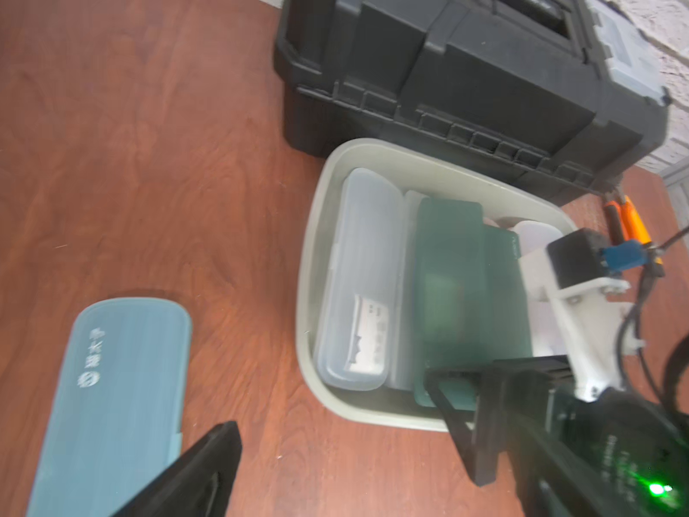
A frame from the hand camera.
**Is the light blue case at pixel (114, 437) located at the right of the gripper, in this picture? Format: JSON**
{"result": false}

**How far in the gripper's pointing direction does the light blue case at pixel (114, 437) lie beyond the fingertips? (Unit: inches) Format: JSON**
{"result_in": 2.7}

